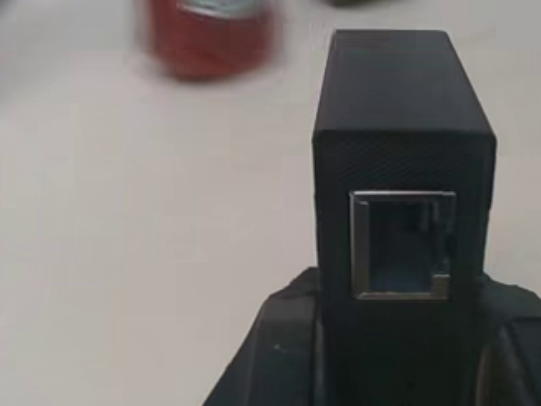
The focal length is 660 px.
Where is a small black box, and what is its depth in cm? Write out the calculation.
Position in the image: (402, 185)
Edges: (318, 264), (483, 264)
Apparent span = 483 − 318 = 165 px
Actual span ≈ 1.9 cm
Distance from the camera = focal length × actual span ÷ apparent span = 660 × 1.9 ÷ 165 = 7.6 cm
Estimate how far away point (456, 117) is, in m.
0.074
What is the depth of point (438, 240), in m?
0.074
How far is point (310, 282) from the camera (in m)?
0.089
